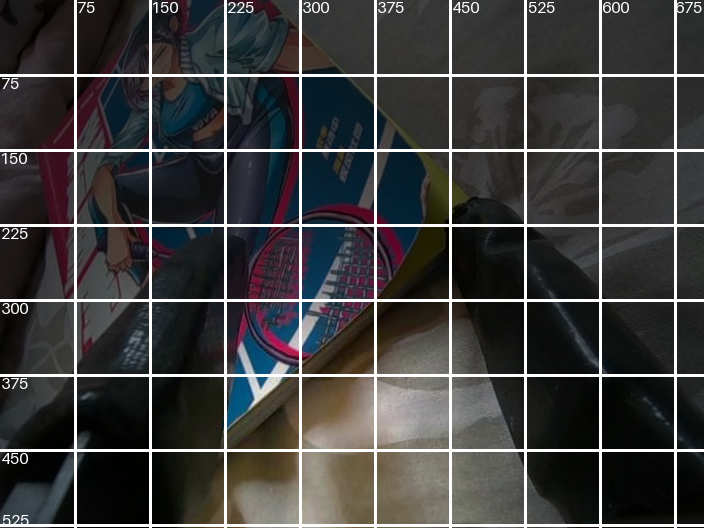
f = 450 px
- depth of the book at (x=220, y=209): 13.3 centimeters
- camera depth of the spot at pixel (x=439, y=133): 10.7 centimeters
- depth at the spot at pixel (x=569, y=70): 9.2 centimeters
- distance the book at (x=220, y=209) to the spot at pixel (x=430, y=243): 6.8 centimeters
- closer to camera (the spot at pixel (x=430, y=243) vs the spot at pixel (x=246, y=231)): The spot at pixel (x=430, y=243)
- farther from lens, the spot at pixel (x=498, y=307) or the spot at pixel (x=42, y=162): The spot at pixel (x=42, y=162)
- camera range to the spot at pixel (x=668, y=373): 6.4 centimeters
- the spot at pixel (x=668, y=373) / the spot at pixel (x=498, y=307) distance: 2.9 centimeters
